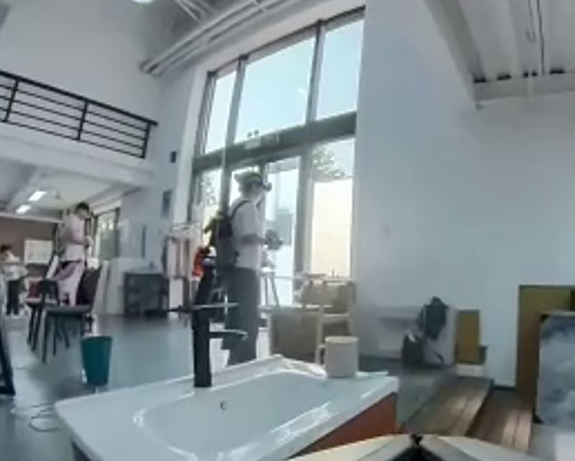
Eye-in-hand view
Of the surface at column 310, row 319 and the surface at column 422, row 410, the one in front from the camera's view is the surface at column 422, row 410.
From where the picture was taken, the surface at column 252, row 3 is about 5.16 m away.
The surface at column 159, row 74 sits 7.16 m from the camera.
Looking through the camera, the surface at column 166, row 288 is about 6.02 m away.
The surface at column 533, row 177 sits 2.50 m from the camera.
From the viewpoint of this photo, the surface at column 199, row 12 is 5.98 m away.
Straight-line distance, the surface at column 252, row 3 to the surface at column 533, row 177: 4.96 m.
